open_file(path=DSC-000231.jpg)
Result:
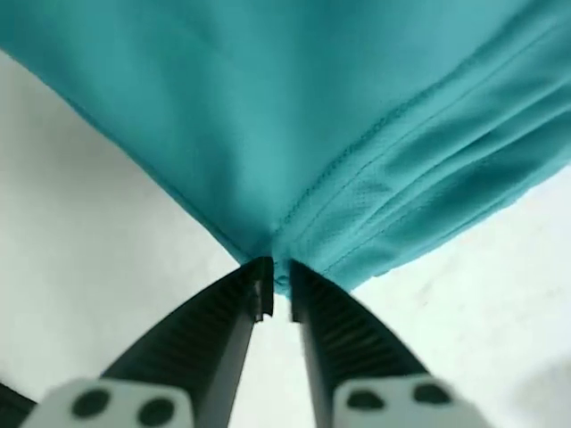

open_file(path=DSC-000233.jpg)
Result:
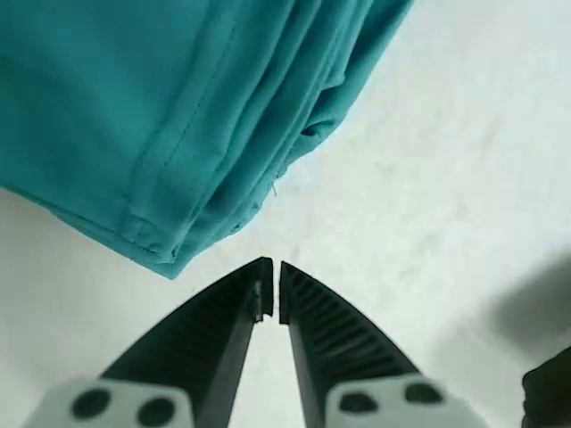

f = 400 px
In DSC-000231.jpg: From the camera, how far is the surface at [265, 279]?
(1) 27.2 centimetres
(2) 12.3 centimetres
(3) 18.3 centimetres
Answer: 2
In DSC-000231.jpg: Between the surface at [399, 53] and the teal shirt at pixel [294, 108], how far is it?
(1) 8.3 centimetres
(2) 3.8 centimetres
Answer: 2
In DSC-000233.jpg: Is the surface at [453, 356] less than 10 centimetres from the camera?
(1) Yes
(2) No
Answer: 2
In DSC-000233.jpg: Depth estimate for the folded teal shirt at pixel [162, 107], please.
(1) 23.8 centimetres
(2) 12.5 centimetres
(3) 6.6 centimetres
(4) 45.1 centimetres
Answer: 2
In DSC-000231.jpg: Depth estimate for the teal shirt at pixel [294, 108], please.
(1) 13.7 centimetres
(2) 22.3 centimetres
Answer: 1
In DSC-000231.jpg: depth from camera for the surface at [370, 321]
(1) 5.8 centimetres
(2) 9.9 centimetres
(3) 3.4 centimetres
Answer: 2
